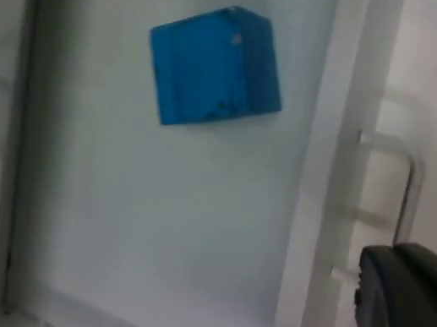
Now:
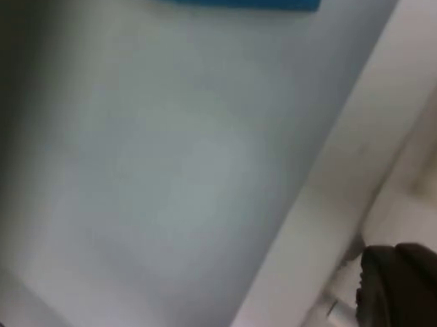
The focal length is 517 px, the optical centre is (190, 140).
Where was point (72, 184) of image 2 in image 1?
[66, 224]
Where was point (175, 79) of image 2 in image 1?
[111, 151]
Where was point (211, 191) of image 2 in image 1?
[140, 208]
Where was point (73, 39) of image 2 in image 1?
[54, 140]
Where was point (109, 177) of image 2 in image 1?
[86, 214]
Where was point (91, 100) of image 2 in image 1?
[69, 172]
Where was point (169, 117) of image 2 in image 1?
[112, 173]
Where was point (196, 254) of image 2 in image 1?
[139, 246]
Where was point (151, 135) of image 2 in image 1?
[104, 184]
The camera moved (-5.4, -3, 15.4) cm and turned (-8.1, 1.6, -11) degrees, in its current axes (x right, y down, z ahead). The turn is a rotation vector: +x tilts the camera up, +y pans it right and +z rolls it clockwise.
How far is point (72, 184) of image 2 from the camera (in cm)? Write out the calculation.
In image 1: (66, 224)
Lens distortion: small
Corrected for the turn = (66, 224) rotated by (8.1, -1.6, 11) degrees = (45, 125)
Disparity in y = 125 - 184 = -59 px
Pixels from centre = 125 - 140 = -15 px
Depth = (focal length × move down - pixels from centre × move ahead) / disparity = (517 × (-3) - (-15) × 15.4) / (-59) = (-1551 - (-231)) / (-59) = -1320 / (-59) = 22.4 cm
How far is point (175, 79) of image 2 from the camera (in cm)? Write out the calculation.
In image 1: (111, 151)
Lens distortion: small
Corrected for the turn = (111, 151) rotated by (8.1, -1.6, 11) degrees = (102, 61)
Disparity in x = 102 - 175 = -73 px
Pixels from centre = 102 - 190 = -88 px
Depth = (focal length × move right - pixels from centre × move ahead) / disparity = (517 × (-5.4) - (-88) × 15.4) / (-73) = (-2791.8 - (-1355.2)) / (-73) = -1436.6 / (-73) = 19.7 cm
